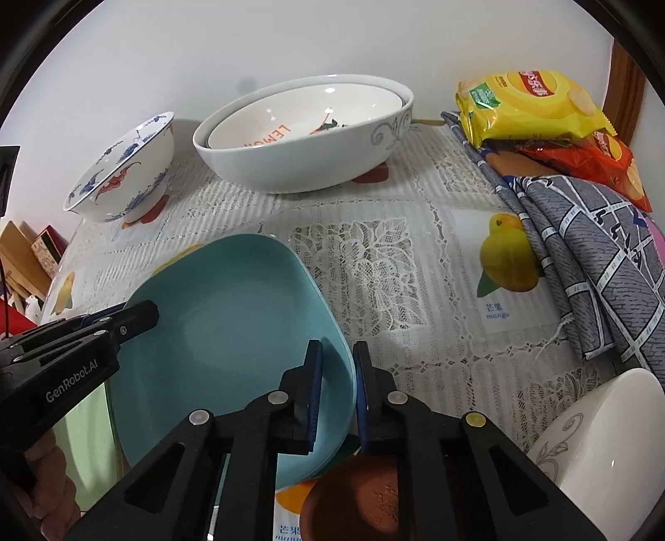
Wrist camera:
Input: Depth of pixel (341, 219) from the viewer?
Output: 17.8 cm
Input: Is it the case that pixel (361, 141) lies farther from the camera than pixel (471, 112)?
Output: no
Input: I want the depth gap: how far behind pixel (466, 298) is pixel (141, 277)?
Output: 3.7 cm
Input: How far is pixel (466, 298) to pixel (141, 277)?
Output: 25.4 cm
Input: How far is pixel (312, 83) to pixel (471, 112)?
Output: 18.0 cm
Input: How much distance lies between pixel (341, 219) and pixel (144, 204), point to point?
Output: 23.8 cm
